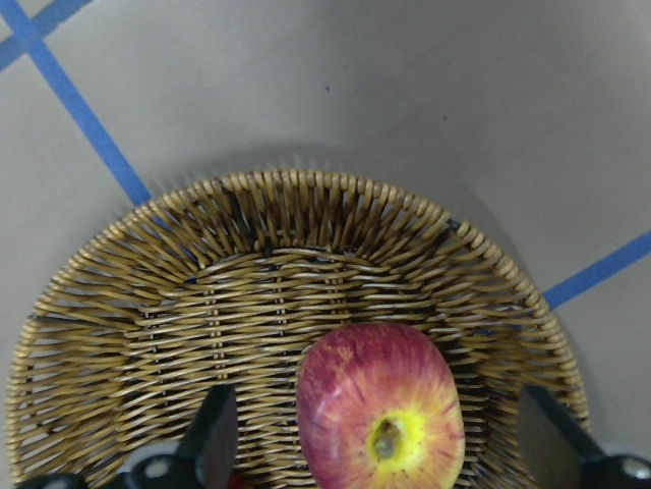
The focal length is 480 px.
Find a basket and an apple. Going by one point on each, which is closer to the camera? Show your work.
Basket: pixel (305, 219), depth ≈ 21.0 cm
Apple: pixel (378, 408), depth ≈ 18.3 cm
Depths: 18.3 < 21.0
Closer to the camera: apple
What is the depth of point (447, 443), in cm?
18.6
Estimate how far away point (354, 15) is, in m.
0.215
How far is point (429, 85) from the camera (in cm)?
22.1
